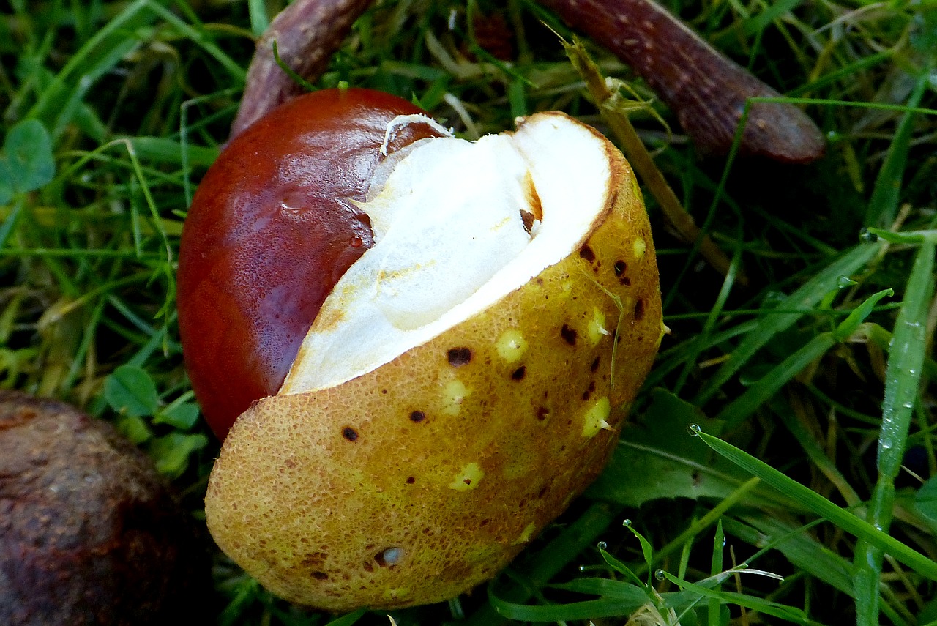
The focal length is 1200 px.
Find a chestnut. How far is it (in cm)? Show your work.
Position in the image: (408, 340)
Edges: (295, 599), (520, 119)
Size in pixels = √((520 - 295)² + (599 - 119)²) = 530 px
Actual size ≈ 4.7 cm
Depth = focal length × actual size / size in pixels = 1200 × 4.7 / 530 = 10.6 cm
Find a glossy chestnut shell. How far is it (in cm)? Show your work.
Position in the image: (277, 240)
Edges: (203, 411), (350, 88)
Size in pixels = √((350 - 203)² + (411 - 88)²) = 355 px
Actual size ≈ 3.3 cm
Depth = focal length × actual size / size in pixels = 1200 × 3.3 / 355 = 11.2 cm
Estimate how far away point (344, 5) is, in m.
0.137
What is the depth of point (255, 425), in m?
0.104
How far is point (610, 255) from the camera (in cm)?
10.5
